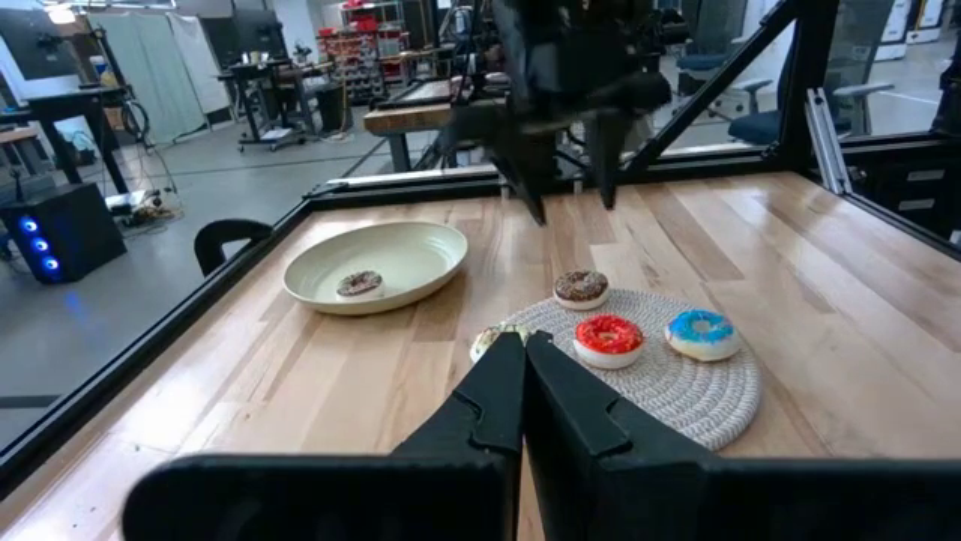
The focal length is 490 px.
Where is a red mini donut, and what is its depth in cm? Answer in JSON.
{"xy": [608, 335], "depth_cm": 36.3}
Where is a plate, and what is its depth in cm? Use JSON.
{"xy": [412, 250], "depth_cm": 59.8}
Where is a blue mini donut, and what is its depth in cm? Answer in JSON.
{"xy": [698, 332], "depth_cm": 35.3}
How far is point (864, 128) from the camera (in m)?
2.547
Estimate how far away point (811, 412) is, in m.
0.313
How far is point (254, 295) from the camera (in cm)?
54.7
